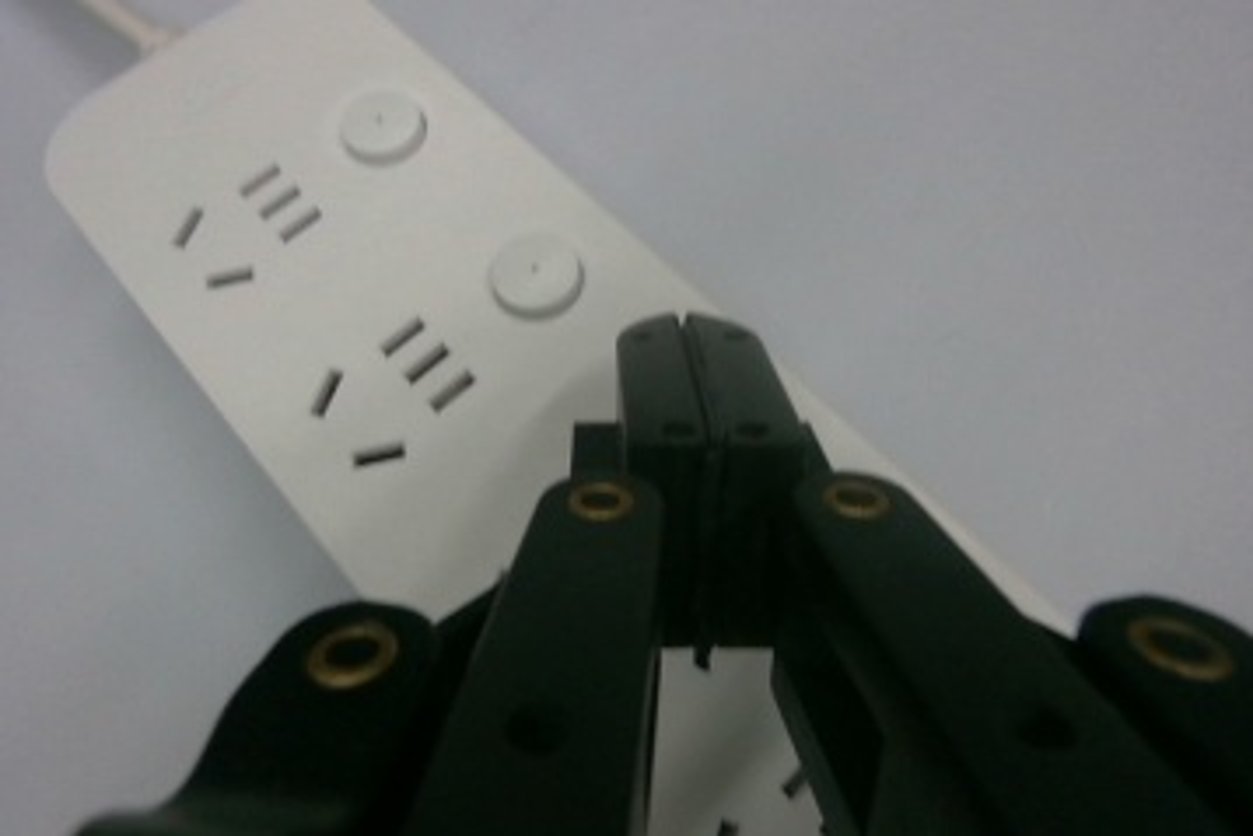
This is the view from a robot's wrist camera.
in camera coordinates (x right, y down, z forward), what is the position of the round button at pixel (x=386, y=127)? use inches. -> [-1.7, -2.0, 5.2]
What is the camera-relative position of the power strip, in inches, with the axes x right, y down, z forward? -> [-1.6, -0.9, 4.8]
